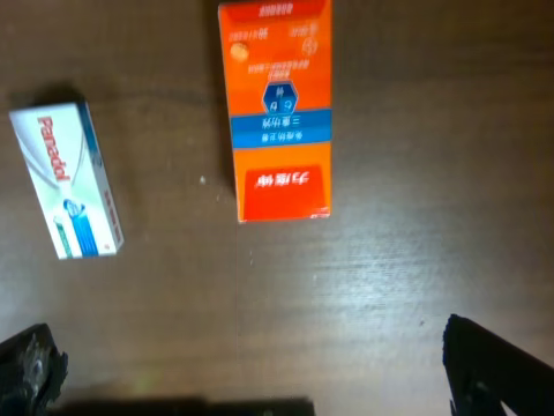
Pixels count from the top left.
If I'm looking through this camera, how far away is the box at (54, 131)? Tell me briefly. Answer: Close to 270 mm.
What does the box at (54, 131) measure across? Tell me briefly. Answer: 54 mm, roughly.
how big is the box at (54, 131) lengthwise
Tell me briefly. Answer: I'd guess 120 mm.
